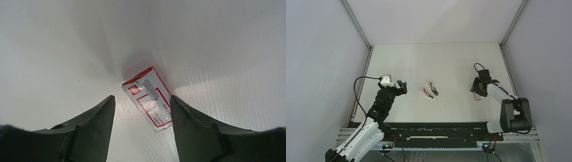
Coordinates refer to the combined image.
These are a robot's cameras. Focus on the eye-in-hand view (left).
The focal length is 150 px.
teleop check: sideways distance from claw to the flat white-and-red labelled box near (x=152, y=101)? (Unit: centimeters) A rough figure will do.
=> It's 1 centimeter to the right.
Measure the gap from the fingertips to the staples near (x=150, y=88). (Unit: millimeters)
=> Roughly 13 millimeters.
